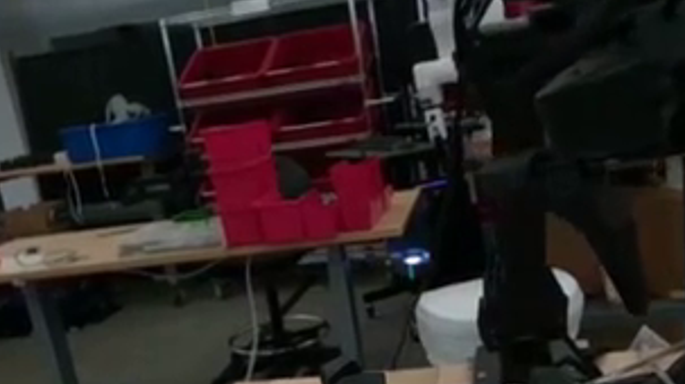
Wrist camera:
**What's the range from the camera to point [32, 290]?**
I'd say 10.1 ft.

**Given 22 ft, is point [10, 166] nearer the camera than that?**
Yes.

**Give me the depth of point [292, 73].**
14.8 ft, roughly.

